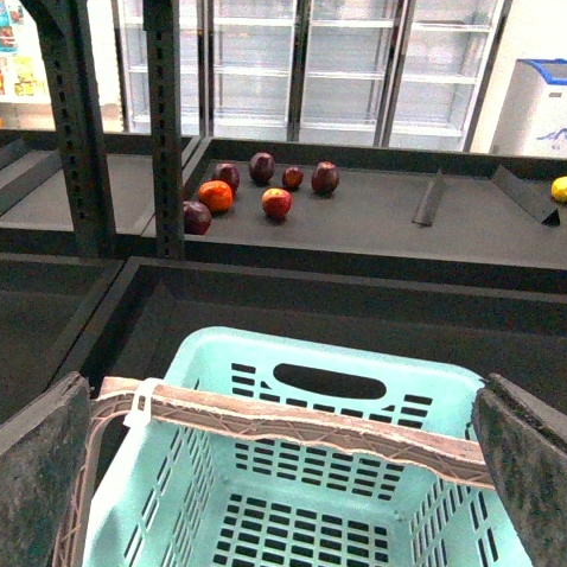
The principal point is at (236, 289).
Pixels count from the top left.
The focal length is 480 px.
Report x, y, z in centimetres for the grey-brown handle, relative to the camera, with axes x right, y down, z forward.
[4.9, 7.1, 23.9]
